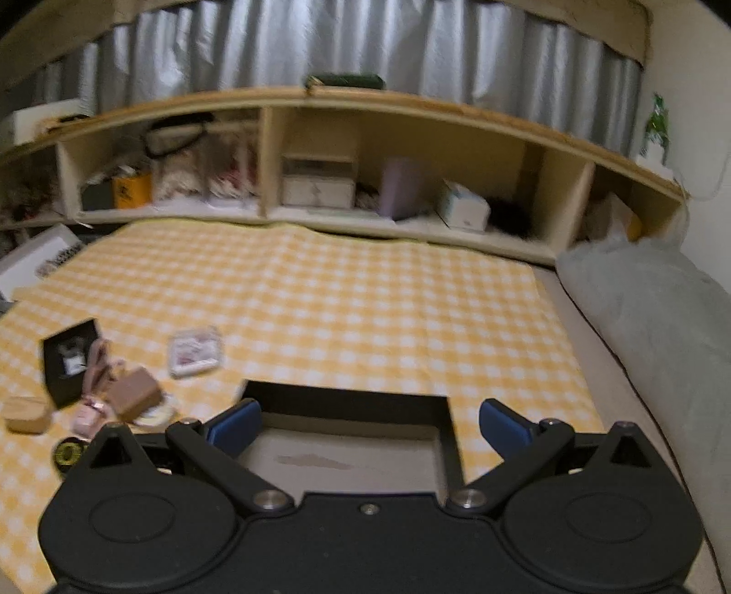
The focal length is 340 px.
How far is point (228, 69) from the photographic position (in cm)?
73.0

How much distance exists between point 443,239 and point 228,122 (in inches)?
22.37

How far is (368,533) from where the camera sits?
0.154 ft

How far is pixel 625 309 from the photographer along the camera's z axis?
46.3cm

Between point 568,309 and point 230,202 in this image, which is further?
point 230,202

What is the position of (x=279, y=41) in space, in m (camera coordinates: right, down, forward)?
(-0.262, -0.781, 0.700)

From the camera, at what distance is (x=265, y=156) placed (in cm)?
62.3

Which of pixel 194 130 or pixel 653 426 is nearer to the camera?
pixel 653 426

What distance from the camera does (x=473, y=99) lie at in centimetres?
78.2

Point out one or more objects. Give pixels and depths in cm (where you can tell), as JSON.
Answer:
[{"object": "grey pillow", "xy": [649, 311], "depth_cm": 42.5}, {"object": "black-rimmed tray", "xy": [347, 402], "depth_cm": 31.1}, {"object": "clear case", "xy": [197, 352]}, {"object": "brown box", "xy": [135, 395], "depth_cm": 30.2}, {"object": "small black box", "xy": [69, 361]}]

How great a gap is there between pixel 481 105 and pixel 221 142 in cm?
71.1

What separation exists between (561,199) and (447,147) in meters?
0.327

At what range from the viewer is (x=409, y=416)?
12.00 inches

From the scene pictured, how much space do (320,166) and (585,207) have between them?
2.412 ft

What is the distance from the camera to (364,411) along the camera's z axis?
0.315 meters

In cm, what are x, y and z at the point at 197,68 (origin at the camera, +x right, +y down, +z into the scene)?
(-56.0, -79.5, 75.9)

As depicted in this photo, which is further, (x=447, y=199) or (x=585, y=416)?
(x=447, y=199)

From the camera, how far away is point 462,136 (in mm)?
792
